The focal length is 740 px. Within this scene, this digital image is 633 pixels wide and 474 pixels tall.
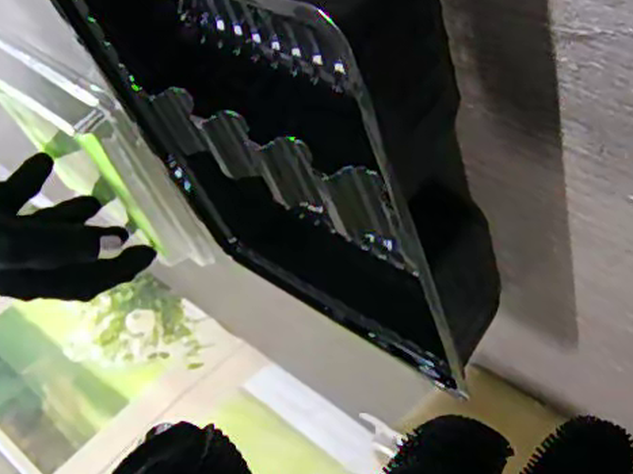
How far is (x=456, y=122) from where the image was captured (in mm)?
210

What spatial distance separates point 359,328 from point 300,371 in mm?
348

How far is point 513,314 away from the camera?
0.272m

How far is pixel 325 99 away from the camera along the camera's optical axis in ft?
0.756

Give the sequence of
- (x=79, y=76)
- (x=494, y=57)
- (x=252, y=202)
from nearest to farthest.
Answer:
1. (x=494, y=57)
2. (x=252, y=202)
3. (x=79, y=76)

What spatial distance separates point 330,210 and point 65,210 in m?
0.275

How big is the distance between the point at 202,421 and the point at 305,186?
45.0 cm

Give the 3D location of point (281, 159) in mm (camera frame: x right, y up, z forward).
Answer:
(-10, 23, 239)

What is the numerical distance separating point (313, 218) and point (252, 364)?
411 millimetres

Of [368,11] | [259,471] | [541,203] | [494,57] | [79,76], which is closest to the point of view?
[368,11]

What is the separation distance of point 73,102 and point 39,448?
1.185 feet

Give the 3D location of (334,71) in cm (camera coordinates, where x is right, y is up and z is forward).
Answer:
(0.6, 4.8, 22.6)

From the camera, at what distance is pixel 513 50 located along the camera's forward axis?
0.578ft

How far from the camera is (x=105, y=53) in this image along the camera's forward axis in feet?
0.883

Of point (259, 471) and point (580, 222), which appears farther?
point (259, 471)

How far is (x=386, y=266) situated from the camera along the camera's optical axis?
0.270 metres

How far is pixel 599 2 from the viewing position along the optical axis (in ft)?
0.487

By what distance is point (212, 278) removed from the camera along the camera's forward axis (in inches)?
24.38

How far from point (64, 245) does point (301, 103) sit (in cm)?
26.0

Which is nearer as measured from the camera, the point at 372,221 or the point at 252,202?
the point at 372,221

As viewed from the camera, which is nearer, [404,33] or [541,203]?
[404,33]

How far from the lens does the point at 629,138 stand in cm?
16.7

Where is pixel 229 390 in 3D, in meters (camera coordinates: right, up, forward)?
(-0.076, -0.139, 0.666)
